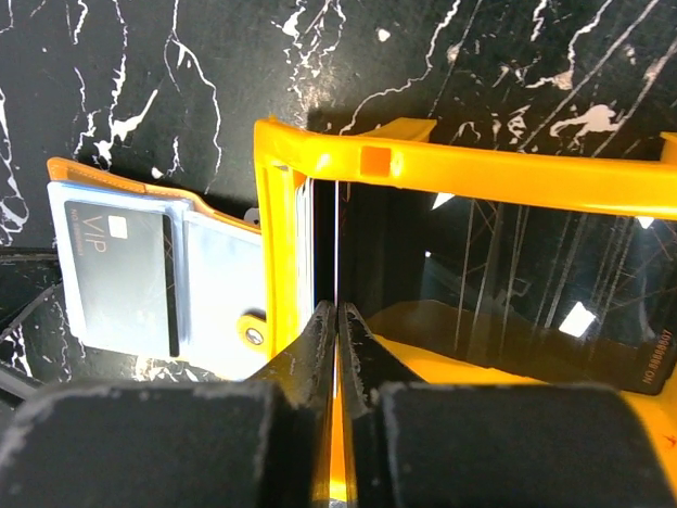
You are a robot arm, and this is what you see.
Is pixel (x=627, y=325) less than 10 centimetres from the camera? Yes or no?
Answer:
no
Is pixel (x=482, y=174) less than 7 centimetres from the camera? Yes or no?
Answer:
no
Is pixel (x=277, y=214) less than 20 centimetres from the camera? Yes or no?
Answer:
yes
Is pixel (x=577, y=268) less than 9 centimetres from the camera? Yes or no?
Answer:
no
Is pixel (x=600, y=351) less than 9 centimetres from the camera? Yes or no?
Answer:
no
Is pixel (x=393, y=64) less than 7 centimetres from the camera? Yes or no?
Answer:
no
